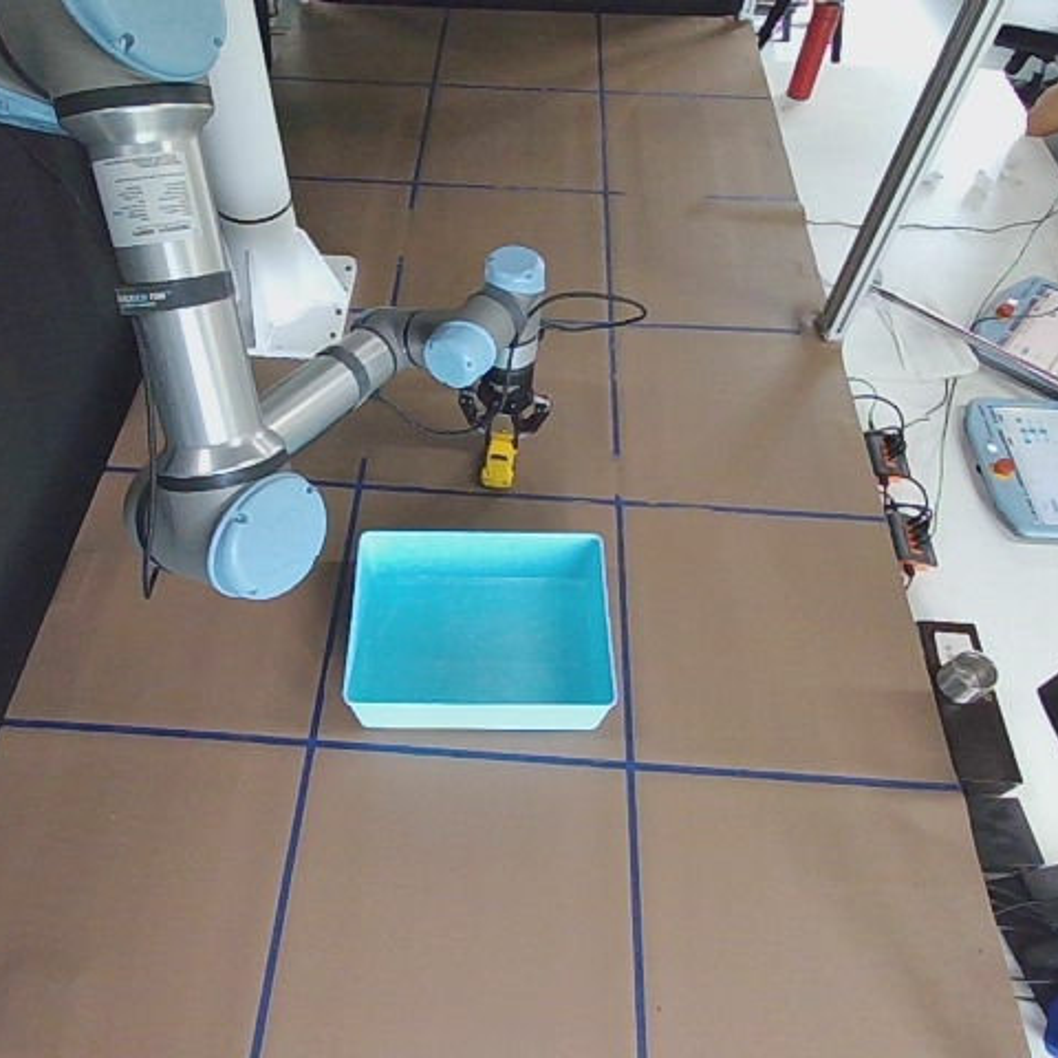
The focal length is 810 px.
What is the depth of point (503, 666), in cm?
107.6
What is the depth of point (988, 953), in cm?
88.8
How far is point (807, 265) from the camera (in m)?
1.56
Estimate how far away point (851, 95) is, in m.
2.12
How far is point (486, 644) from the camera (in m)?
1.09
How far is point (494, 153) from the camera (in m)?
1.78
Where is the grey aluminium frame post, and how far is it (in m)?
(966, 36), 1.028 m
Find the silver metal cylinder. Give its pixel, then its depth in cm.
(970, 675), 109.1 cm
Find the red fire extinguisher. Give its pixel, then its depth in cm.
(821, 34), 195.4 cm
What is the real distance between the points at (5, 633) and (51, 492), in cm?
24.0
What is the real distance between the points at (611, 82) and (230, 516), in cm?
174.2
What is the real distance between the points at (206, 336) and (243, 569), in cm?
19.6
